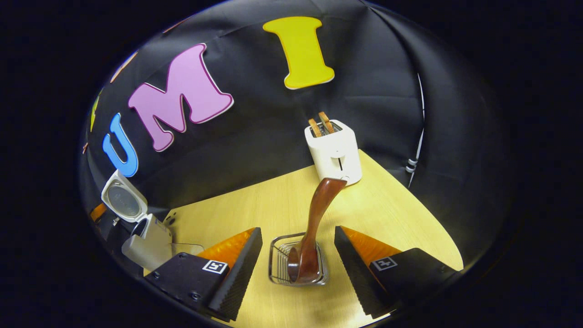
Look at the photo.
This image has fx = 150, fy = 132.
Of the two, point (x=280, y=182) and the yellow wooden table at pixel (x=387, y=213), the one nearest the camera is the yellow wooden table at pixel (x=387, y=213).
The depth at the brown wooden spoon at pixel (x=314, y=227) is 17.8 centimetres.
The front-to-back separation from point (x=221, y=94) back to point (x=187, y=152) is 9.3 centimetres.
